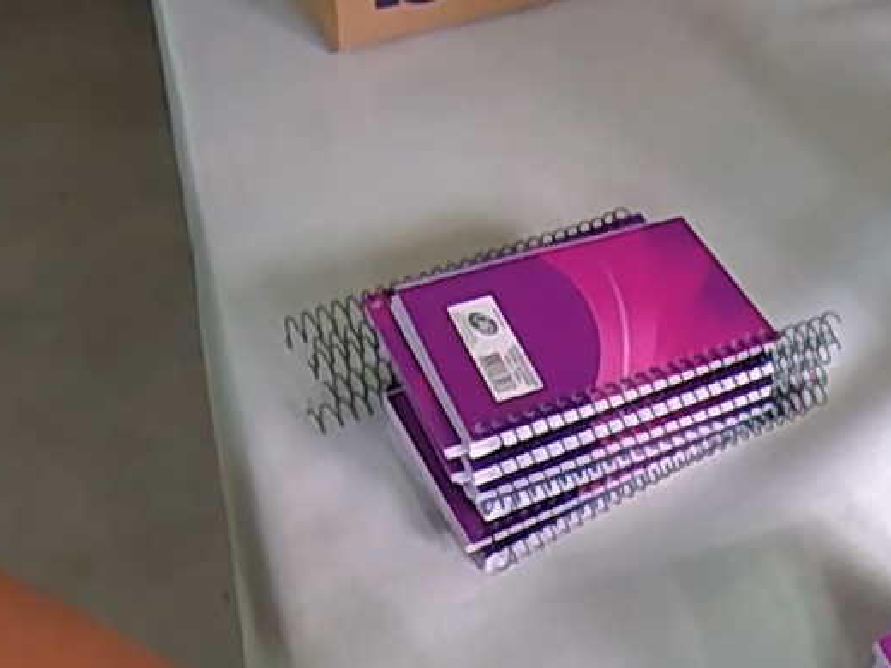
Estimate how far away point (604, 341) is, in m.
0.40
